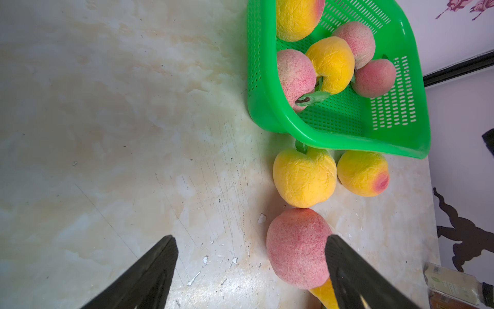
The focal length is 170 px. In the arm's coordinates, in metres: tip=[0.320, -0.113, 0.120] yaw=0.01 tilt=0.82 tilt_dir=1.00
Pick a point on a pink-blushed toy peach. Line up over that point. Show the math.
Pink-blushed toy peach: pixel (299, 231)
Where the gripper would land: (198, 216)
Offset right in the picture: about 0.090 m
Offset up in the picture: about -0.013 m
Picture right, in the arm's axes = (cos(yaw), sin(yaw)) = (cos(0.01), sin(0.01)) = (1.000, 0.010)
Picture up, in the arm's axes = (-sin(yaw), cos(yaw)) = (-0.010, 1.000)
Move = offset right * picture right + offset up * picture up = 0.090 * (1.000, 0.010) + (-0.013) * (-0.010, 1.000) = (0.090, -0.012) m
Goal = tip + move = (0.320, -0.113) + (0.090, -0.012) = (0.410, -0.125) m
Length of the move = sqrt(0.090^2 + (-0.012)^2) = 0.091 m
Lined up before the move (within 0.02 m)? 0.091 >= 0.02, so no
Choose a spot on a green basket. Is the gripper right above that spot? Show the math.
Green basket: pixel (383, 123)
Where the gripper would land: (198, 216)
Offset right in the picture: about 0.369 m
Offset up in the picture: about 0.147 m
Picture right, in the arm's axes = (cos(yaw), sin(yaw)) = (cos(0.01), sin(0.01)) = (1.000, 0.010)
Picture up, in the arm's axes = (-sin(yaw), cos(yaw)) = (-0.010, 1.000)
Move = offset right * picture right + offset up * picture up = 0.369 * (1.000, 0.010) + 0.147 * (-0.010, 1.000) = (0.368, 0.151) m
Goal = tip + move = (0.320, -0.113) + (0.368, 0.151) = (0.688, 0.038) m
Length of the move = sqrt(0.368^2 + 0.151^2) = 0.398 m
Lined up (within 0.02 m)? 0.398 >= 0.02, so no
